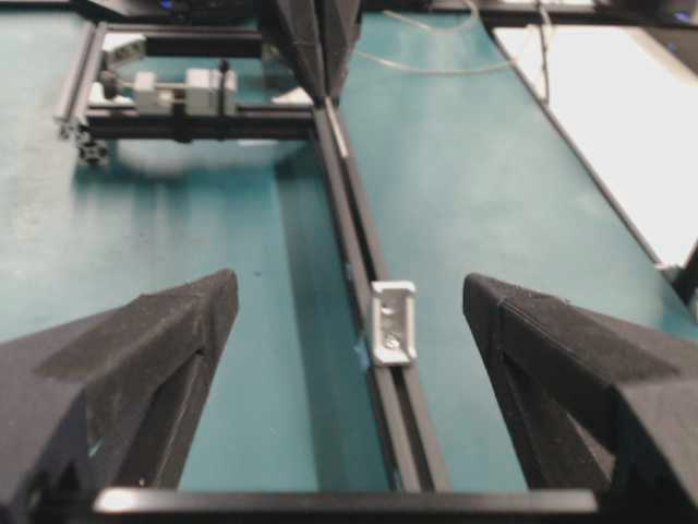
(1) Measure how far the spot at (530,116) and the spot at (212,21) are from each other. Measure in millimeters. Reply in plain English.
Solution: The vector from the spot at (530,116) to the spot at (212,21) has a length of 291 millimetres.
(2) what depth is the spot at (530,116) at
Measure in millimeters. Reply in plain English.
Solution: The camera is separated from the spot at (530,116) by 580 millimetres.
(3) I'm checking: the spot at (240,318) further than 620 millimetres from the camera? Answer yes or no.
Solution: No.
(4) Let me know the depth of the spot at (561,265). Measure in millimeters. Reply in plain English.
Solution: From the viewpoint of this photo, the spot at (561,265) is 438 millimetres away.
(5) farther from camera: the spot at (183,26) or the spot at (449,405)? Reply in plain English.
Solution: Of the spot at (183,26) and the spot at (449,405), the one with the larger depth is the spot at (183,26).
(6) Please verify whether the lens is less than 420 millimetres from the spot at (212,21). Answer yes or no.
Solution: No.
(7) Checking: how far is the spot at (471,127) from my camera right now? Measure in millimeters. Reply in plain English.
Solution: The range from the camera to the spot at (471,127) is 558 millimetres.
